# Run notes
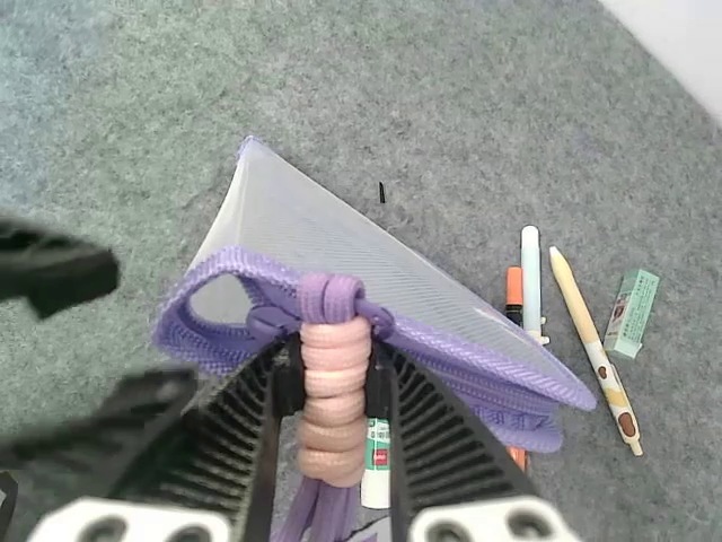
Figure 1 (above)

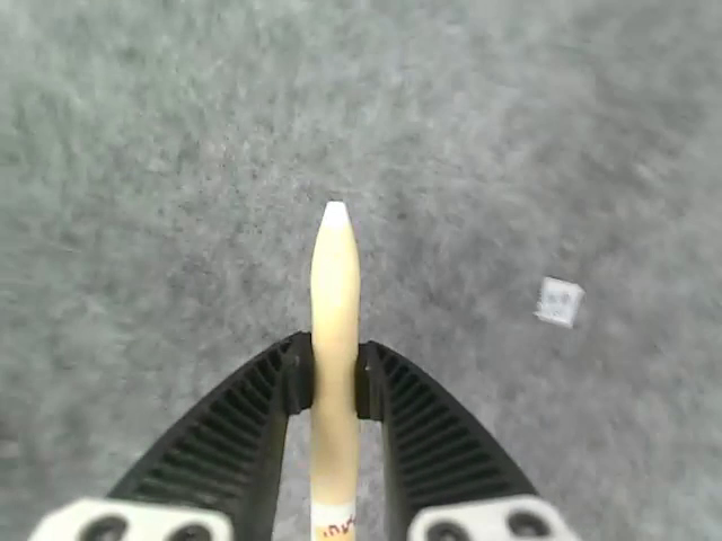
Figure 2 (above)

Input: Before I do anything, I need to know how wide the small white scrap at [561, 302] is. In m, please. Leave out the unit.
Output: 0.014
